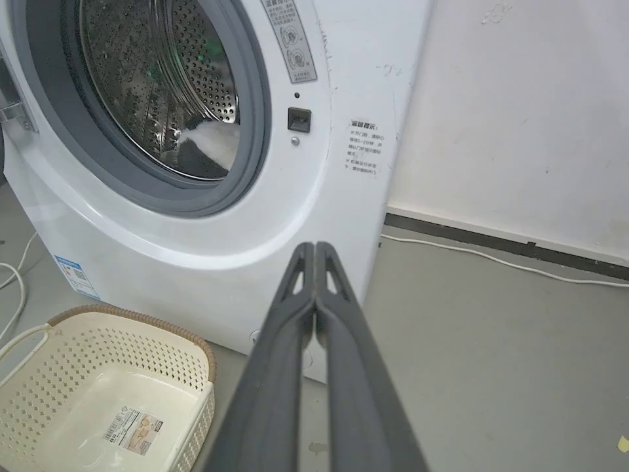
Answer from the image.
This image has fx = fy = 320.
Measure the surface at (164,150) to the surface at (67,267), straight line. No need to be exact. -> 13 in
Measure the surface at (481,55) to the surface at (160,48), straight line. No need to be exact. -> 24 in
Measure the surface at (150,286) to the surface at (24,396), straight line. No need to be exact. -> 9 in
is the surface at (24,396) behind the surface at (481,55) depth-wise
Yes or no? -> no
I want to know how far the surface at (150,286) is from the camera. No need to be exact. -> 22 in
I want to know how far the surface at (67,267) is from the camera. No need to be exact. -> 24 in
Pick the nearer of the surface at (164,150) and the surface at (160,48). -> the surface at (160,48)
